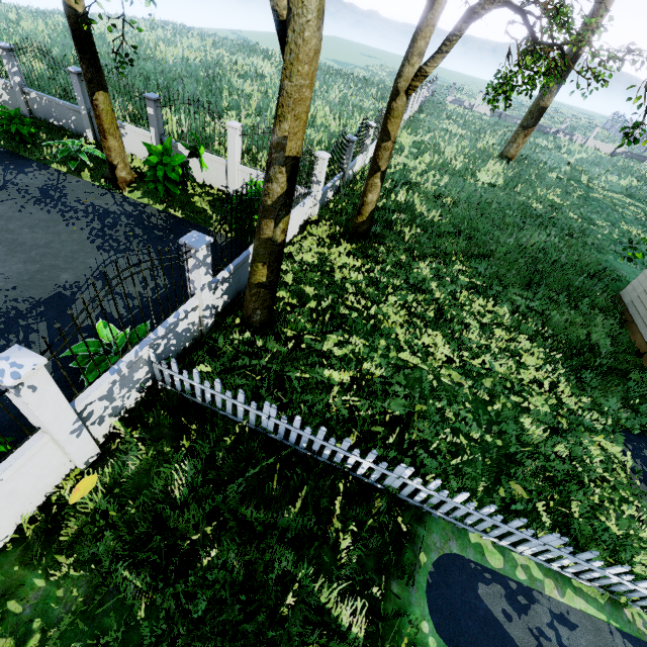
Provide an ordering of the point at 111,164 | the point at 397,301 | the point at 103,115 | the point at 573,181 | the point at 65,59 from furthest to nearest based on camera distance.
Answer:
the point at 573,181 > the point at 65,59 > the point at 111,164 > the point at 103,115 > the point at 397,301

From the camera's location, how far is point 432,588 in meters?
5.02

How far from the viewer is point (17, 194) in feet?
33.1

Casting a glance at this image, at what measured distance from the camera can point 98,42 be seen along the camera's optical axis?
23.6m

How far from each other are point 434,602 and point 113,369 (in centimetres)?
618

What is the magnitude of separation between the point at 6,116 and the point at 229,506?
1431cm

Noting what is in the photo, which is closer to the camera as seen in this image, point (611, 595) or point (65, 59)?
point (611, 595)

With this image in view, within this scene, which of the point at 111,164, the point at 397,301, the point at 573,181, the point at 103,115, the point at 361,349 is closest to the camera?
the point at 361,349

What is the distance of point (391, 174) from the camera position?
17672 mm

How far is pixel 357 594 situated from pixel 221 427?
348 cm

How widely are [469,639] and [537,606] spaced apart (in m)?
1.33

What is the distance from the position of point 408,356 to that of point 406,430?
1817 mm

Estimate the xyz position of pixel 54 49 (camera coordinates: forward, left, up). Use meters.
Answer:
(20.66, 17.20, 17.53)

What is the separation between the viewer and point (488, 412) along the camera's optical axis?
23.8 ft

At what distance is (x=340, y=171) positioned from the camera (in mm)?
13438

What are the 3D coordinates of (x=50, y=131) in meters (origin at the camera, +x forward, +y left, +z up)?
(13.32, 11.26, 7.89)

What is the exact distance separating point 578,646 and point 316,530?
165 inches

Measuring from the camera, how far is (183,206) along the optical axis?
1159 cm

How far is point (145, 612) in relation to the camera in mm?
4301

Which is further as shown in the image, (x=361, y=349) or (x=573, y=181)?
(x=573, y=181)

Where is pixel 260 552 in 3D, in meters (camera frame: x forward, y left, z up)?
(4.86, 0.95, -3.44)

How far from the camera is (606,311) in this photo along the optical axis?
1112cm

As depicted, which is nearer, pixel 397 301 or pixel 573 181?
pixel 397 301
